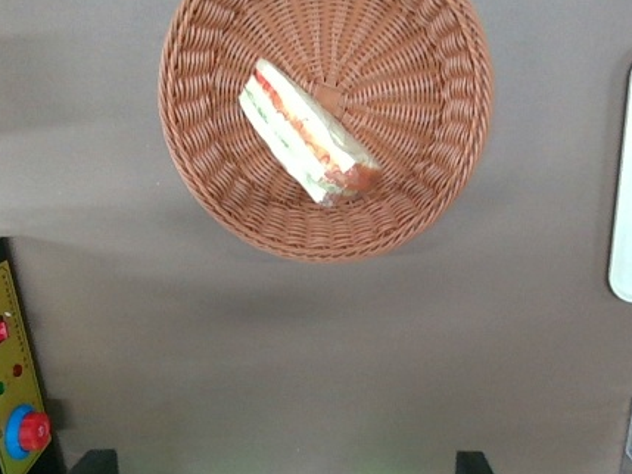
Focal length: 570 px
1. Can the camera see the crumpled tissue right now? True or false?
False.
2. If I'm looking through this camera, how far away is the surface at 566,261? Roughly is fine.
60 centimetres.
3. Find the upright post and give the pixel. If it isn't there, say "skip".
skip
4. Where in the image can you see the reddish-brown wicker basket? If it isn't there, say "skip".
229,197
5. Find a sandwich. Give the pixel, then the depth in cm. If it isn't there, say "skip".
304,137, 48 centimetres
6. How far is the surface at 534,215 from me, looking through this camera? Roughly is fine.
59 centimetres.
